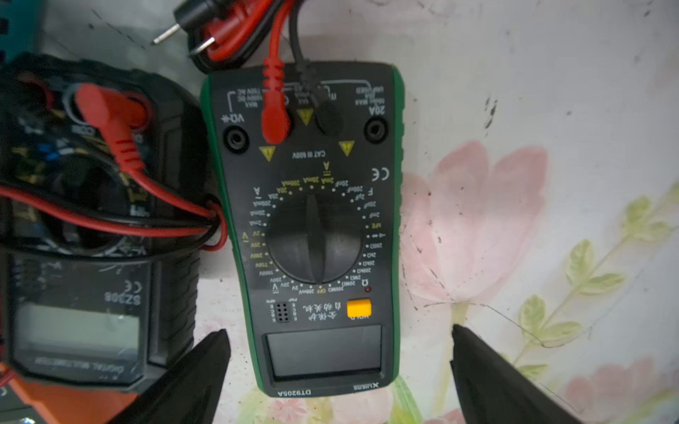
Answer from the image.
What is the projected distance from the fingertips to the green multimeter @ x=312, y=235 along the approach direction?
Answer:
around 2.6 centimetres
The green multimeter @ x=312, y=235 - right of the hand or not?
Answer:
nope
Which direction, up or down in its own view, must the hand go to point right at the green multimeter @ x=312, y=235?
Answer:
up
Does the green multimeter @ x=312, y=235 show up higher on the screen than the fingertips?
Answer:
yep
